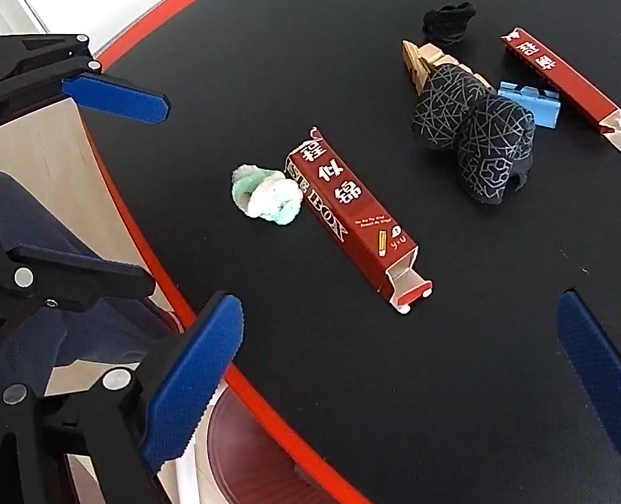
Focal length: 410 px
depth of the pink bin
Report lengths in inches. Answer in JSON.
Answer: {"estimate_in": 19.2}
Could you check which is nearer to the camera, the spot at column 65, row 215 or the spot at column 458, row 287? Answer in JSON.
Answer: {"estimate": "spot at column 458, row 287"}
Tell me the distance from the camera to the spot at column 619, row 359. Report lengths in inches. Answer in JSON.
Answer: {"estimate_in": 2.7}
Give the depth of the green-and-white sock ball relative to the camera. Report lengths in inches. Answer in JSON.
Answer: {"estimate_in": 6.8}
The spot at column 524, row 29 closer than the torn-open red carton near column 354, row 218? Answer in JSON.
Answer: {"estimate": false}
